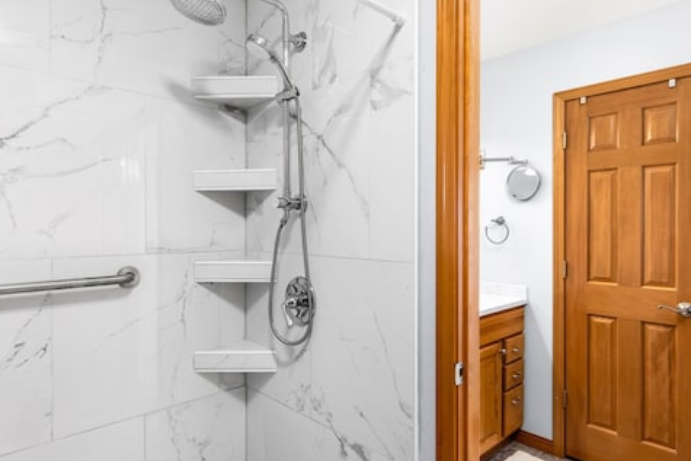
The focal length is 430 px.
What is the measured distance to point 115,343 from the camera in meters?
1.36

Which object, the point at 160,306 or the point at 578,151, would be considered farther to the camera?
the point at 578,151

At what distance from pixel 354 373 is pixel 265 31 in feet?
4.17

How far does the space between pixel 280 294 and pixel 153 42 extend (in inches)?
38.5

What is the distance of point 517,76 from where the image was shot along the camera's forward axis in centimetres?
271

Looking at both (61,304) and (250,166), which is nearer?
(61,304)

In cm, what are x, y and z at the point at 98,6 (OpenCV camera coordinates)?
(-78, -71, 130)

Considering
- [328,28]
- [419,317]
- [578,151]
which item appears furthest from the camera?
[578,151]

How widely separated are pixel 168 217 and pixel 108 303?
34 centimetres

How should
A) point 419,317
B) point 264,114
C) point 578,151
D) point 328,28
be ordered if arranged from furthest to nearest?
point 578,151 > point 264,114 > point 328,28 > point 419,317

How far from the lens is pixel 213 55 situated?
1588mm

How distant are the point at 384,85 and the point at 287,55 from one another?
44cm

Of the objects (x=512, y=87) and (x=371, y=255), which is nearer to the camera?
(x=371, y=255)

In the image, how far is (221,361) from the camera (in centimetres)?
152

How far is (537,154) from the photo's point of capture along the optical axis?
262 centimetres

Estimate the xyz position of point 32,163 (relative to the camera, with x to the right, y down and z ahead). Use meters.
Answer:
(-0.90, -0.19, 1.20)

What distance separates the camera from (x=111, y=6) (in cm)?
133

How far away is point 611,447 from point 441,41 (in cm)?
242

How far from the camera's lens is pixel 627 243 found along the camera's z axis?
2.31 meters

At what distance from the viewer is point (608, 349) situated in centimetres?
239

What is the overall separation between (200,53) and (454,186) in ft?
3.59

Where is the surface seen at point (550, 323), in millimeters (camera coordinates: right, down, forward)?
(1214, 549, 2575)

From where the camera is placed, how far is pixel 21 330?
1.19 m
